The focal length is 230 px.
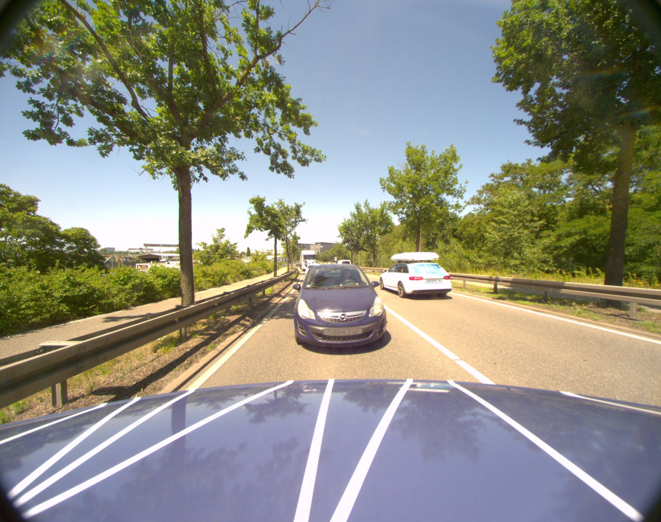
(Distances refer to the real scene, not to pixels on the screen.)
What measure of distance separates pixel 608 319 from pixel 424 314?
3996 mm

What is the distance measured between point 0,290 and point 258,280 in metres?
15.4

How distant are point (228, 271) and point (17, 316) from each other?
39.8 feet

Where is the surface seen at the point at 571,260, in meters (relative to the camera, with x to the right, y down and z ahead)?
(18.74, -0.23, 18.17)

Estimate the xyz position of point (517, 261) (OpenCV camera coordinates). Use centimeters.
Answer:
(1428, -19, 1787)

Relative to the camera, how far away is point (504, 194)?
18.2 m

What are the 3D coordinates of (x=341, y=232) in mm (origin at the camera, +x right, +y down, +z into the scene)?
(1745, -5650, 41596)

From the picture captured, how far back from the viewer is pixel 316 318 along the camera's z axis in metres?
3.77

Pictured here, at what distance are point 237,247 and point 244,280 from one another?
542 centimetres

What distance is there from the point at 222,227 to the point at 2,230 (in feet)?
47.6

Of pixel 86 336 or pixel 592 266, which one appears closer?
pixel 86 336

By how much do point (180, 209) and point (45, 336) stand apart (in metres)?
3.87

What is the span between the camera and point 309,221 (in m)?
30.3

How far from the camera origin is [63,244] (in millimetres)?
10786

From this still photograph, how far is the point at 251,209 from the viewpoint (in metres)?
17.5

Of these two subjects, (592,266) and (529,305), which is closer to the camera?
(529,305)

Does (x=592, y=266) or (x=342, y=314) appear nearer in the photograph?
(x=342, y=314)

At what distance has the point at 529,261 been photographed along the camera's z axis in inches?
697

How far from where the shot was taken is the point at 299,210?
28.8m

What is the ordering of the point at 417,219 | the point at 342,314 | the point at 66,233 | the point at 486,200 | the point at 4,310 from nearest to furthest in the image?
the point at 342,314, the point at 4,310, the point at 66,233, the point at 417,219, the point at 486,200

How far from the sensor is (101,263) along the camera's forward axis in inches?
501

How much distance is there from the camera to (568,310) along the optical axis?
6432mm

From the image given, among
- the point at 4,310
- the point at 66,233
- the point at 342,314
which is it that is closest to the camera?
the point at 342,314
